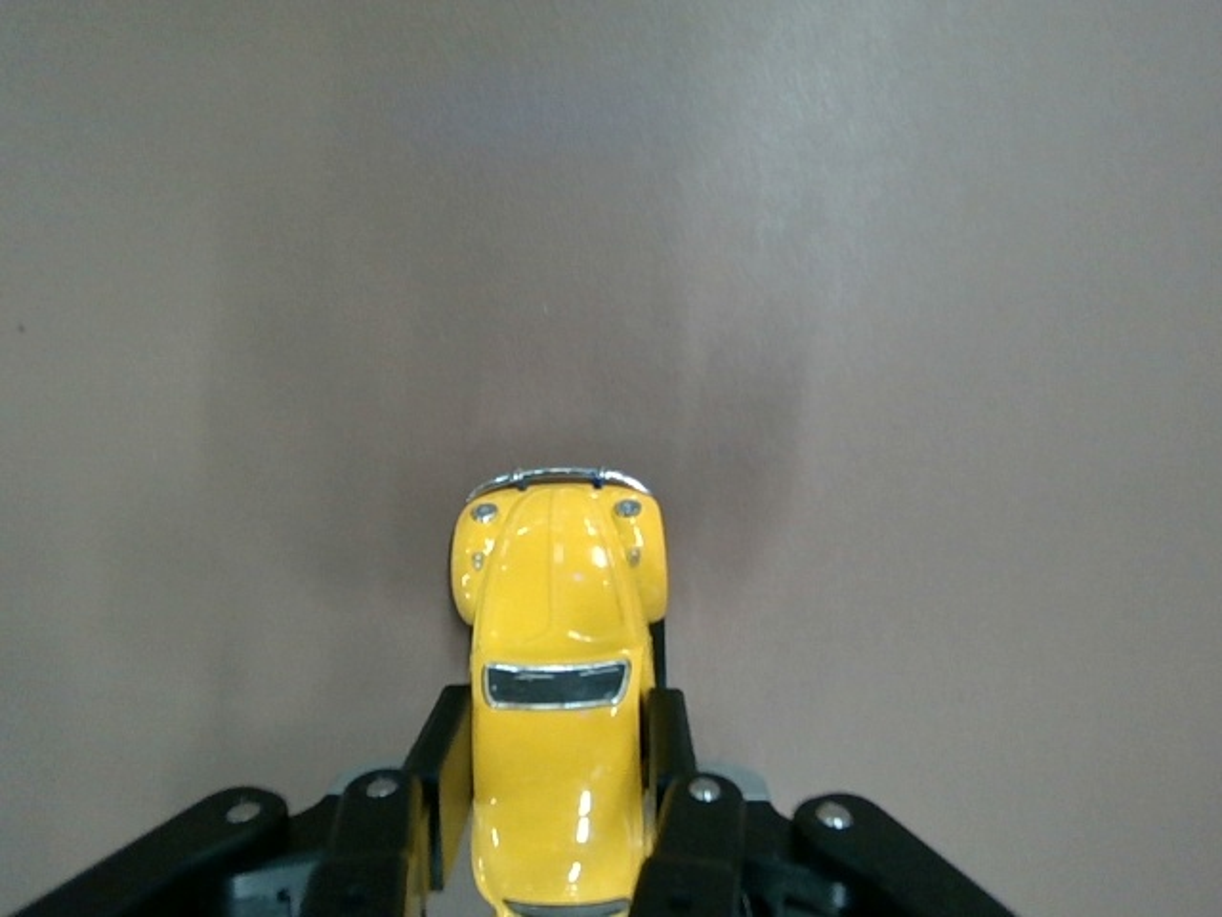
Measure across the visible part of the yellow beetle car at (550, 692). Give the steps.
True size ≈ 3.5 cm
Endpoints: (474, 692), (648, 692)
Size in pixels = 648 - 474 = 174 px
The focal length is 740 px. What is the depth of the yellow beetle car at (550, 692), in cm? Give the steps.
Distance from the camera = focal length · true size / size in pixels = 740 · 3.5 / 174 = 14.9 cm
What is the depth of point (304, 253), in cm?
17.0
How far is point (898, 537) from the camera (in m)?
0.174
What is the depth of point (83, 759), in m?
0.179
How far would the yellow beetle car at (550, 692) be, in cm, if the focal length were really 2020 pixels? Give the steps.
Distance from the camera = focal length · true size / size in pixels = 2020 · 3.5 / 174 = 40.6 cm
